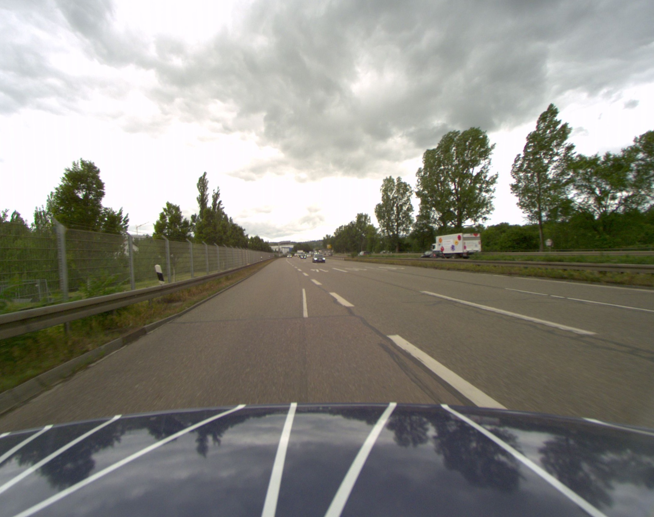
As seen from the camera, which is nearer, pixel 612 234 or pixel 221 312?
pixel 221 312

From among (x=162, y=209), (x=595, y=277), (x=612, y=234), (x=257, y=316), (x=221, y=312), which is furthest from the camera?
(x=612, y=234)

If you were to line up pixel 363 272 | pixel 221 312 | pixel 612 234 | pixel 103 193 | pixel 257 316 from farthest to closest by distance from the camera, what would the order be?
1. pixel 612 234
2. pixel 363 272
3. pixel 103 193
4. pixel 221 312
5. pixel 257 316

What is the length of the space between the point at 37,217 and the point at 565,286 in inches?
1867

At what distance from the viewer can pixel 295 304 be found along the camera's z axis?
9508 mm

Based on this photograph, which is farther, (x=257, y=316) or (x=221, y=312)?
(x=221, y=312)

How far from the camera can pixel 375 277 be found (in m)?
17.8

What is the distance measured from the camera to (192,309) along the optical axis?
8.47m

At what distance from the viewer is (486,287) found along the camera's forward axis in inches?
506

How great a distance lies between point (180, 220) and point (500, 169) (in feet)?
197

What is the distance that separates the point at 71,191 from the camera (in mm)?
8825

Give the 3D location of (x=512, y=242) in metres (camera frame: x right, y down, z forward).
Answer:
(28.31, -2.48, 49.51)

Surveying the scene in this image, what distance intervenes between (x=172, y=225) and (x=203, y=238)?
25.9 feet

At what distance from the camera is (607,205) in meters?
35.4

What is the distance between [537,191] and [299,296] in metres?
41.8

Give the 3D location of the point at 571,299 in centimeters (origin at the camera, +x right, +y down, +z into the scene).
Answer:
(721, 122, 972)

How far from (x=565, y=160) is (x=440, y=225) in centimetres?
2794

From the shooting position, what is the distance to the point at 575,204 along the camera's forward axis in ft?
123

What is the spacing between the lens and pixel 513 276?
16447mm

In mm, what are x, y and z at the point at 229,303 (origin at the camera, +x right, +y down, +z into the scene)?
(-3449, 1558, 9844)

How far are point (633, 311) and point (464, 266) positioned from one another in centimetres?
1324

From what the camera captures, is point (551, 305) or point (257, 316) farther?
point (551, 305)

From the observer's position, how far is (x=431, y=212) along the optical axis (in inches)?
2477
